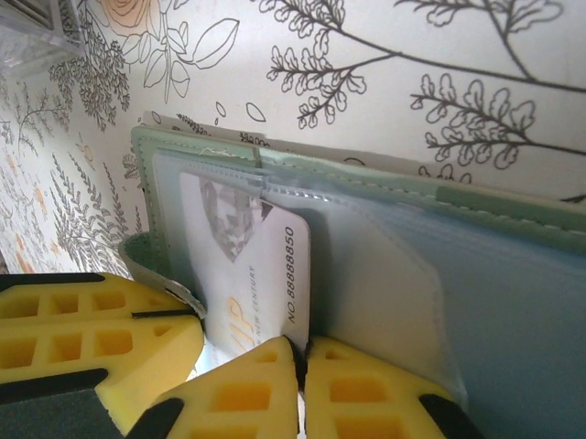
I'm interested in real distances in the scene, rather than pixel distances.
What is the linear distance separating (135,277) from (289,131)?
0.289ft

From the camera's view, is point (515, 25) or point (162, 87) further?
point (162, 87)

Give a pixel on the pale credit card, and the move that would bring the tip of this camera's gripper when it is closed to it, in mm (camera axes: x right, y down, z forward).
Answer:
(252, 265), offset (-13, -23, 1)

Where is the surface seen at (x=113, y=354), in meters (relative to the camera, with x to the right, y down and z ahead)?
(-0.056, 0.041, 0.108)

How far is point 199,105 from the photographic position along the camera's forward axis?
0.100m

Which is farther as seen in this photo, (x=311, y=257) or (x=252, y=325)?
(x=252, y=325)

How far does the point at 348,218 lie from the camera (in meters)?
0.073

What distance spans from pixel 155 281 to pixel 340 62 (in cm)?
9.7

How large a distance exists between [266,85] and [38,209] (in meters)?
0.272

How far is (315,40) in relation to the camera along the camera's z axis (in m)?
0.070

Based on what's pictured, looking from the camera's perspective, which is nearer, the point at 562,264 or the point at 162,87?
the point at 562,264

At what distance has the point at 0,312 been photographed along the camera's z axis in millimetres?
103

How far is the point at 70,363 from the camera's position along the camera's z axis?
9.3cm

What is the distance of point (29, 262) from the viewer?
1.239ft

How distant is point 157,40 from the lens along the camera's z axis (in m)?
0.103

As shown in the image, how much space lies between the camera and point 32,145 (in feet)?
0.745

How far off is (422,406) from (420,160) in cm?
4.2

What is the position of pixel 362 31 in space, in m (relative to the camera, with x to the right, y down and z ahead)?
(0.012, -0.033, 0.063)
